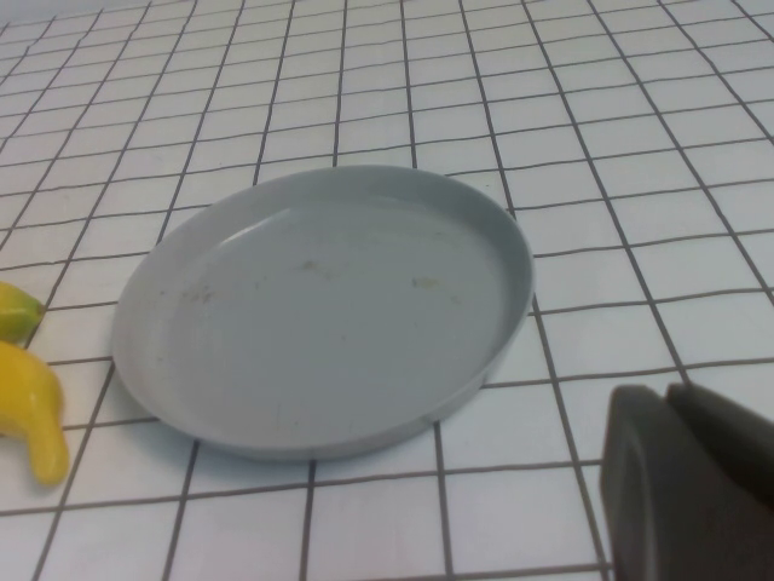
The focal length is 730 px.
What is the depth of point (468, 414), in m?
0.311
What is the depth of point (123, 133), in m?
0.559
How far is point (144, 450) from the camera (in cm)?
32.0
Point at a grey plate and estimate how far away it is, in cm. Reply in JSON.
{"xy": [328, 304], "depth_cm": 36.8}
